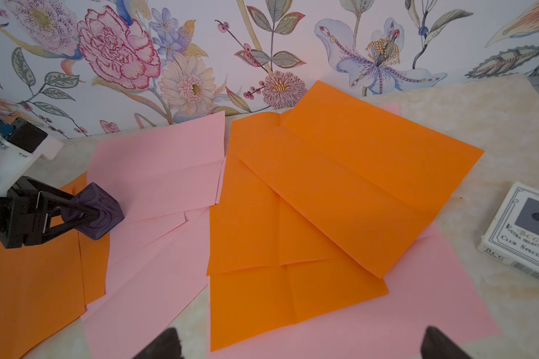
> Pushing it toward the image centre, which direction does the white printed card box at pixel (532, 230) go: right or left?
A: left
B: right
A: left
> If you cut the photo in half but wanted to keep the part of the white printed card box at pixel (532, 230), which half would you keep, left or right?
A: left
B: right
B: right
